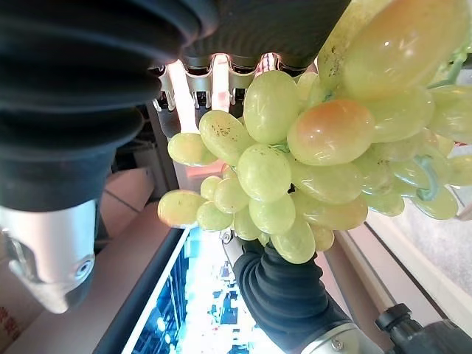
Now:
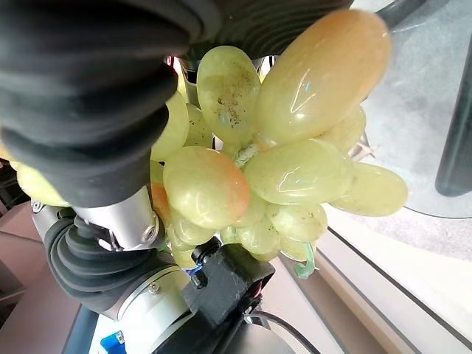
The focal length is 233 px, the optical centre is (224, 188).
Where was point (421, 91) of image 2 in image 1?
out of view
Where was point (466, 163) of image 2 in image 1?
out of view
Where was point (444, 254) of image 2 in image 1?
out of view
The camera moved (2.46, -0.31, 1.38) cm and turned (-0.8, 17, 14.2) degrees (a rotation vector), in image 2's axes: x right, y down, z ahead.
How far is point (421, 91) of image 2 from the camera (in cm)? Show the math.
Same point in image 1: out of view, so can't triangulate
Depth ≈ 52.3 cm
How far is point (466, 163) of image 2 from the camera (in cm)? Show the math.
Same point in image 1: out of view, so can't triangulate
Depth ≈ 48.9 cm
